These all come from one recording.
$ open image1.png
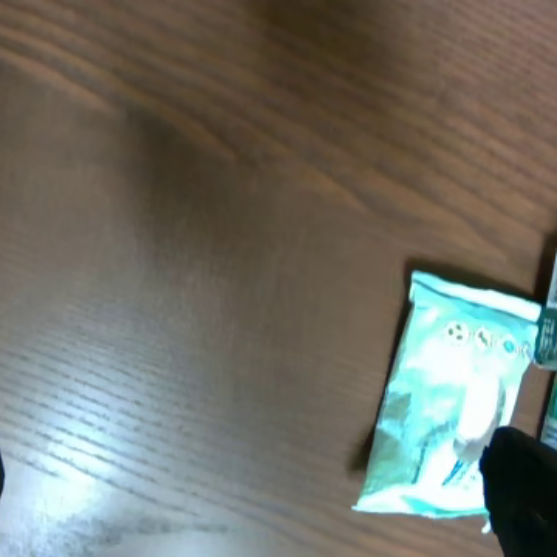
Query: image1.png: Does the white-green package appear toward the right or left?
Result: Right.
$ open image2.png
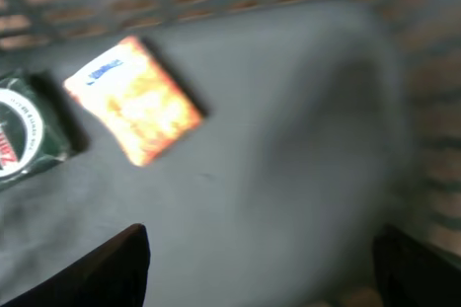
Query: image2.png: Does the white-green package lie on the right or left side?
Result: Left.
